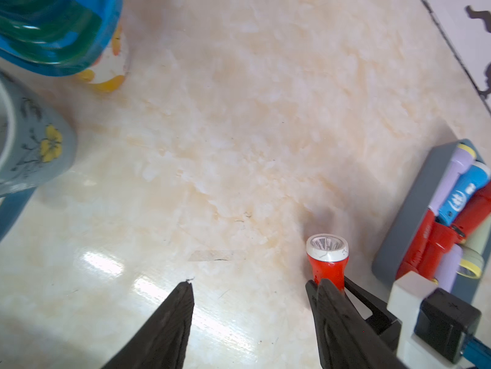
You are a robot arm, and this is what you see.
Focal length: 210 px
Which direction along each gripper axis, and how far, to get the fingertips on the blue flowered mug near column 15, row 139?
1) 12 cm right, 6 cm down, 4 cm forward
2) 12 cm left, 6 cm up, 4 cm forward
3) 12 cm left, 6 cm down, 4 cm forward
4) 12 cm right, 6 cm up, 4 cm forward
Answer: 2) 12 cm left, 6 cm up, 4 cm forward
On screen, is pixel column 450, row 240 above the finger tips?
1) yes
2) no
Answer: 1) yes
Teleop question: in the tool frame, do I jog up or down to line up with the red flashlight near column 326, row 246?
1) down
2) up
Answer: 1) down
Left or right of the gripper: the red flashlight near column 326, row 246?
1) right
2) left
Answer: 1) right
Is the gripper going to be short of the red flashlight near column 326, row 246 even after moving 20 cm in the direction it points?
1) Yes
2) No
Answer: 2) No
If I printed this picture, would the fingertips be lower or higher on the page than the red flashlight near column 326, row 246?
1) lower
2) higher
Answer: 1) lower
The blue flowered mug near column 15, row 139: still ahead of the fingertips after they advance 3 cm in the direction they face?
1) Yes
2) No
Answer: 1) Yes
